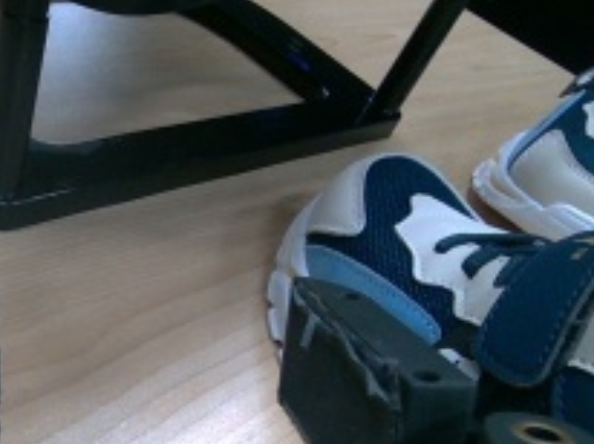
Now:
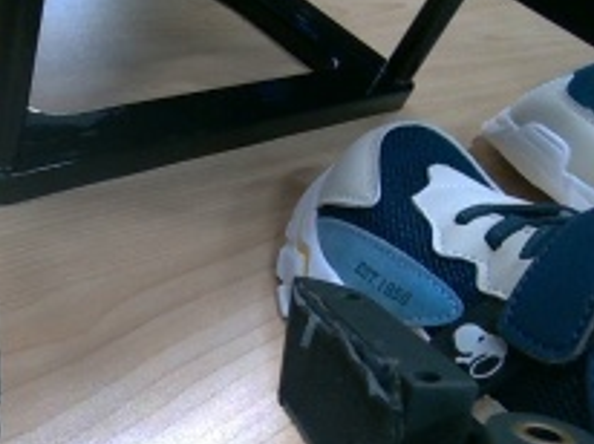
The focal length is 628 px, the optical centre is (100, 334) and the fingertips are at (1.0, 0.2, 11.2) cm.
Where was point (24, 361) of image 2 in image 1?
[24, 382]
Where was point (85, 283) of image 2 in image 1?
[83, 307]
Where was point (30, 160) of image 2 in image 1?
[30, 188]
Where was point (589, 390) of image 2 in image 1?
[554, 412]
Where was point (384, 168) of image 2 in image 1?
[369, 197]
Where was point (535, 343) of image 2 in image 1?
[505, 367]
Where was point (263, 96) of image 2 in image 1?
[257, 124]
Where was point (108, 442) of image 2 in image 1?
out of view
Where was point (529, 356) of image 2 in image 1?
[499, 379]
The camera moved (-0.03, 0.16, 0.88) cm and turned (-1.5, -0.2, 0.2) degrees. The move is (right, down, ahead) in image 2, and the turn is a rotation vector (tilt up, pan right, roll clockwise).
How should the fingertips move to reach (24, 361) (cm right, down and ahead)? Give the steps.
In image 1: (24, 382)
Lens distortion: small
Corrected for the turn = (24, 382) rotated by (1.5, 0.2, -0.2) degrees = (26, 366)
Disparity in y = 366 - 361 = 5 px, too small to triangulate
Depth by eye ≈ 18.4 cm
Right of the camera = (x - centre x) · depth / focal length = (24 - 100) · 18.4 / 628 = -2.2 cm
Down from the camera = (y - centre y) · depth / focal length = (361 - 334) · 18.4 / 628 = 0.8 cm
From the fingertips = (right, down, depth) - fingertips = (-2.2, 0.8, 18.4) - (1.0, 0.2, 11.2) = (-3.2, 0.6, 7.2) cm
Between the fingers? no
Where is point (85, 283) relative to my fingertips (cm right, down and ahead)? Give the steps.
In image 1: (83, 307)
Lens distortion: small
Corrected for the turn = (83, 307) rotated by (1.5, 0.2, -0.2) degrees = (85, 291)
Disparity in y = 291 - 283 = 8 px, too small to triangulate
Depth by eye ≈ 20.9 cm
Right of the camera = (x - centre x) · depth / focal length = (85 - 100) · 20.9 / 628 = -0.5 cm
Down from the camera = (y - centre y) · depth / focal length = (283 - 334) · 20.9 / 628 = -1.7 cm
From the fingertips = (right, down, depth) - fingertips = (-0.5, -1.7, 20.9) - (1.0, 0.2, 11.2) = (-1.5, -1.9, 9.7) cm
Between the fingers? no
